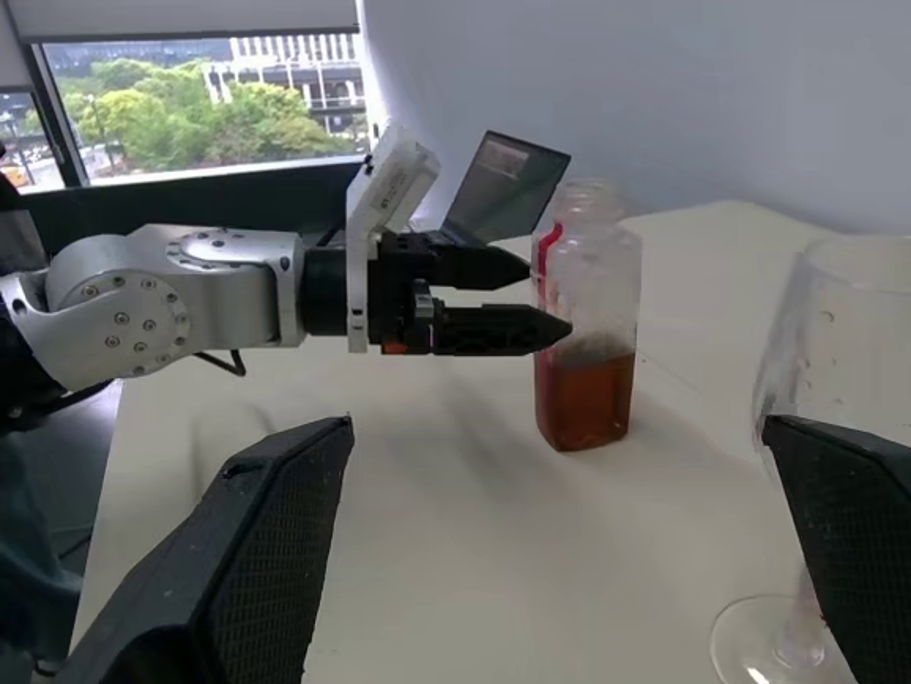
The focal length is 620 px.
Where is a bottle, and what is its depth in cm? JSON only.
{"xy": [587, 260], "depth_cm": 32.4}
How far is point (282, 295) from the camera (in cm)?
31.2
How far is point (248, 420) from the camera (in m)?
0.409
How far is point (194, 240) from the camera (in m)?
0.310
